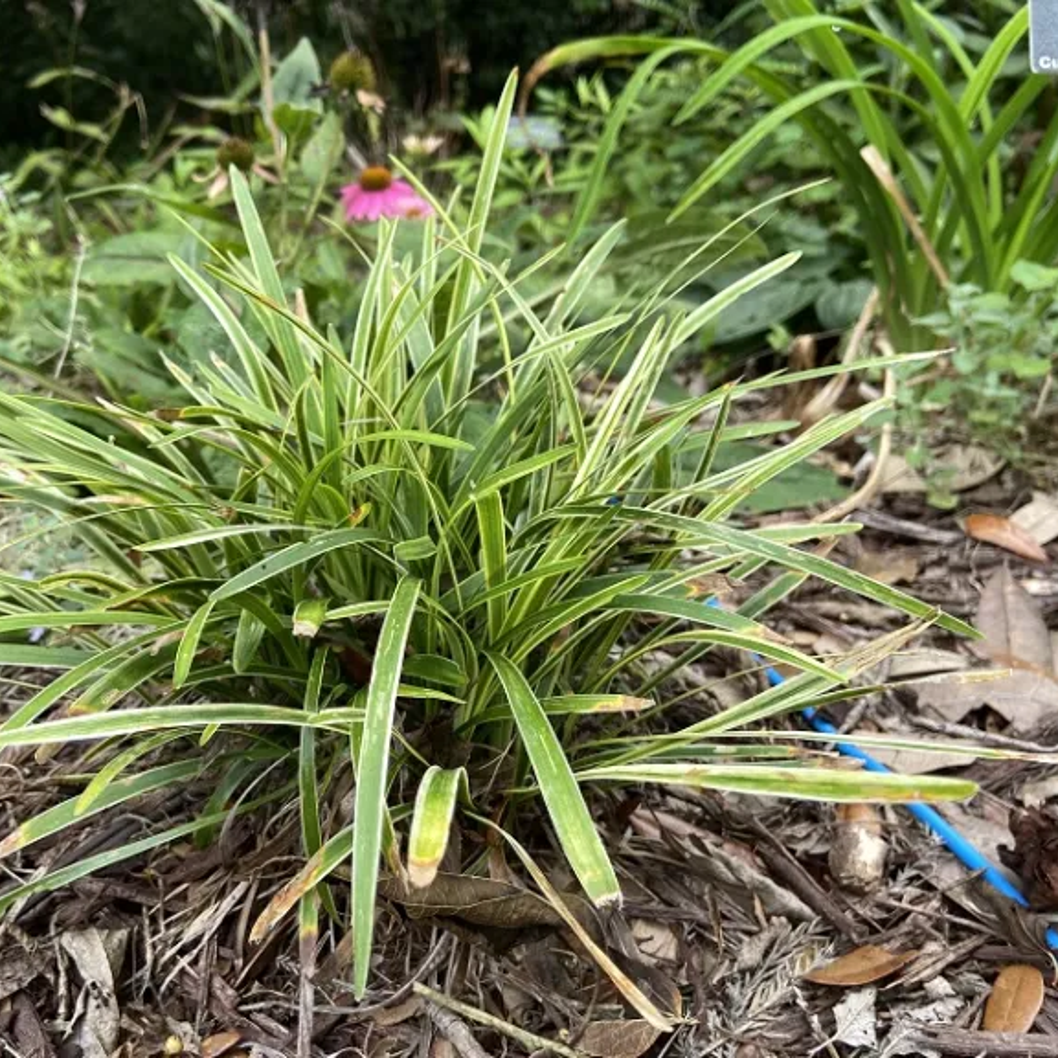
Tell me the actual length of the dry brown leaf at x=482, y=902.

6.4cm

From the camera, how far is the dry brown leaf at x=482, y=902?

46.9cm

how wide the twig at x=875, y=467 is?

0.5cm

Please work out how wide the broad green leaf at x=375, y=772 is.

0.8cm

